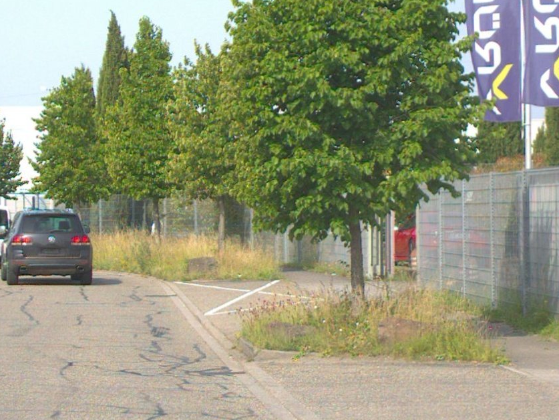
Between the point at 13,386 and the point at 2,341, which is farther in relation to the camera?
the point at 2,341

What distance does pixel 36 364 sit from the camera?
25.2 meters

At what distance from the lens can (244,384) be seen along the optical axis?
74.9 feet

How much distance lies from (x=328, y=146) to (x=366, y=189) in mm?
658

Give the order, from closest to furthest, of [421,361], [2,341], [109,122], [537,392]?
[537,392] < [421,361] < [2,341] < [109,122]

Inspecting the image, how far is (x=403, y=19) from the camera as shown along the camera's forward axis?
2650 centimetres

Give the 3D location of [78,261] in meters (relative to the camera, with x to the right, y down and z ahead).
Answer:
(-4.42, 1.11, 50.25)

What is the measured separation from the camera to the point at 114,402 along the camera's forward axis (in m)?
20.4

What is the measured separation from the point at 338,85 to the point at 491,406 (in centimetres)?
781

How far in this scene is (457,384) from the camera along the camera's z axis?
21.4 meters

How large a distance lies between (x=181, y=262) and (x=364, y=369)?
102 ft

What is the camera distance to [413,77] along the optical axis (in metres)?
26.7

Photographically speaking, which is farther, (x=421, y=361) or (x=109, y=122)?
(x=109, y=122)

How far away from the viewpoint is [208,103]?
5330 cm

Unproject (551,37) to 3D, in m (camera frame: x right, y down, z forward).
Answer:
(3.75, -2.37, 32.03)

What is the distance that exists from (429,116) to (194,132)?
26.8m

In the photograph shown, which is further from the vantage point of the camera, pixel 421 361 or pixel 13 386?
pixel 421 361

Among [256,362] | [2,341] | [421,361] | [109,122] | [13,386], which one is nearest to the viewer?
[13,386]

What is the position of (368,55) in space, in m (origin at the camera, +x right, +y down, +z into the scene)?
(1.01, -1.74, 26.21)

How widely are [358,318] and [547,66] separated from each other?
6.59m

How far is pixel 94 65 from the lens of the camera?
68.5 m

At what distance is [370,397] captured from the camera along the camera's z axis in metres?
20.5

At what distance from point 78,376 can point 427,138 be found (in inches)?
219
